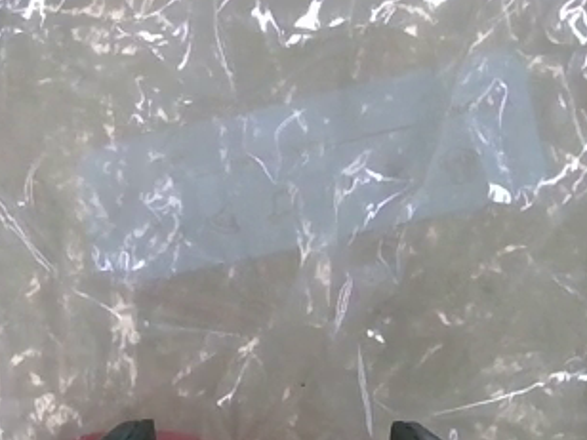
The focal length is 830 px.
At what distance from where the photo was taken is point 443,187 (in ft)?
0.732

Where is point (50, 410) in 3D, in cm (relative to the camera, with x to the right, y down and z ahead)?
(-6.7, 5.3, 22.7)

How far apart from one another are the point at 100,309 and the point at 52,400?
29 millimetres

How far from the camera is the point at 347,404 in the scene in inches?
8.76

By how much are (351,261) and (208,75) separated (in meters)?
0.064

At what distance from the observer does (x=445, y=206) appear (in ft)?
0.732

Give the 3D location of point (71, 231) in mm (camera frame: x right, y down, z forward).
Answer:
(-61, 3, 228)

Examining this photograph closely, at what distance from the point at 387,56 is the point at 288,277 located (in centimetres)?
6.5

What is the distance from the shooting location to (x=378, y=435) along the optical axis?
0.222 metres

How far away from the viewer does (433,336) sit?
22.2 centimetres

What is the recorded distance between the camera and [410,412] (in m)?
0.222

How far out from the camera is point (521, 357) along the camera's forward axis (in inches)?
8.71

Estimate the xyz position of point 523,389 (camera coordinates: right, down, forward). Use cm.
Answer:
(6.1, 4.5, 22.1)

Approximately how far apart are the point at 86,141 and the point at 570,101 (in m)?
0.132

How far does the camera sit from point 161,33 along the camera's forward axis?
22.8 centimetres

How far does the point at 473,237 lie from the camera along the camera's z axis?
22.3cm

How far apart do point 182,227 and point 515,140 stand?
9.3 centimetres

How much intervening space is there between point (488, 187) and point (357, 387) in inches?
2.53
